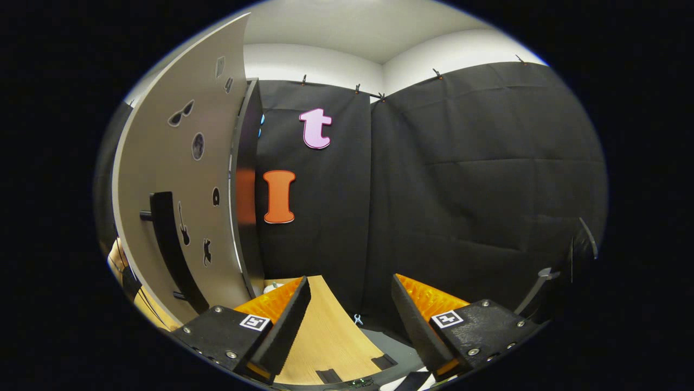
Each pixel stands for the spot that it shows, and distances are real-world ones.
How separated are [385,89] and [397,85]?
12.6cm

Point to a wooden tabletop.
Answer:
[325,336]

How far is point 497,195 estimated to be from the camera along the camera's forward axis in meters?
0.451

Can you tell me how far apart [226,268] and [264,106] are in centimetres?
86.6

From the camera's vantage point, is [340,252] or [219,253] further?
[340,252]

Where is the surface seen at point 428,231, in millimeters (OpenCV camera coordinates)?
(366, 162, 723)

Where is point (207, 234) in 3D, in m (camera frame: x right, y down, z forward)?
(-0.243, 0.069, 0.222)

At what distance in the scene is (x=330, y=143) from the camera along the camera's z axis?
90.4 centimetres

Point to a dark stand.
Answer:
[553,276]

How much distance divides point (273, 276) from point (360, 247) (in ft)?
1.847

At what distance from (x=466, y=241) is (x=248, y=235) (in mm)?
784

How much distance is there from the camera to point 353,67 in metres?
1.003

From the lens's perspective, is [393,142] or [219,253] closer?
[219,253]

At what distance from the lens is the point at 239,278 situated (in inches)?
13.60

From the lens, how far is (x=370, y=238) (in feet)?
3.577

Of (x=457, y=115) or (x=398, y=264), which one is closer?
(x=457, y=115)

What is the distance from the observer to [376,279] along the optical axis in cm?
100.7

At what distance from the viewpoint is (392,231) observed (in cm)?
92.2

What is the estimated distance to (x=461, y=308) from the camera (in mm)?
63
